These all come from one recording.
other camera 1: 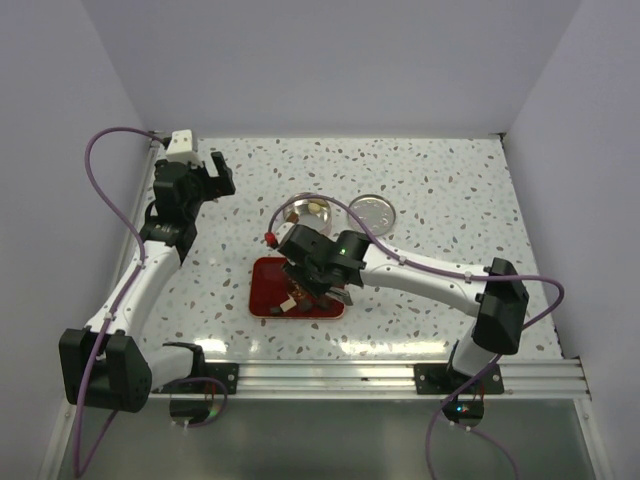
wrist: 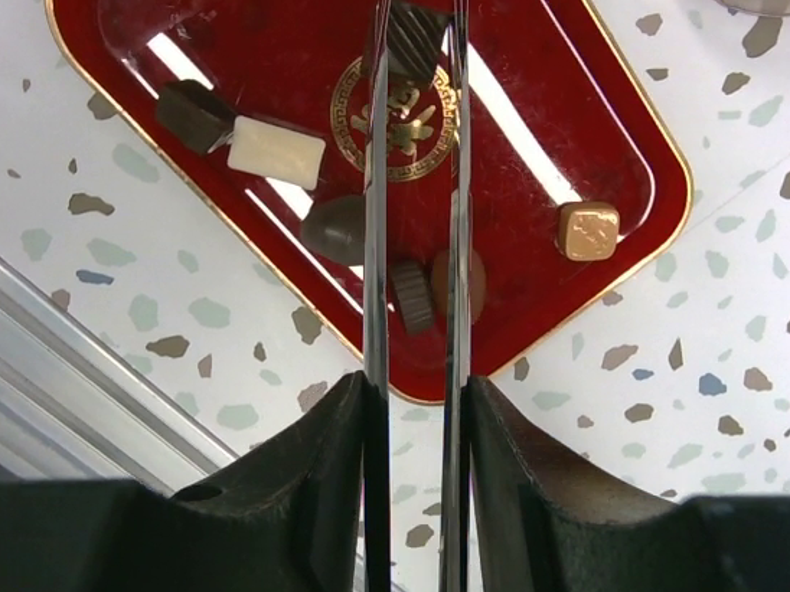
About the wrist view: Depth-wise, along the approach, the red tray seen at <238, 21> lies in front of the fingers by 6.1 in.
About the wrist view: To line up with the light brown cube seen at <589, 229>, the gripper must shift right.
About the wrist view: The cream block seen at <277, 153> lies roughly 5.1 in from the fingertips.
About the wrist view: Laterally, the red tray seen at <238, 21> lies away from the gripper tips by 2.9 in to the left.
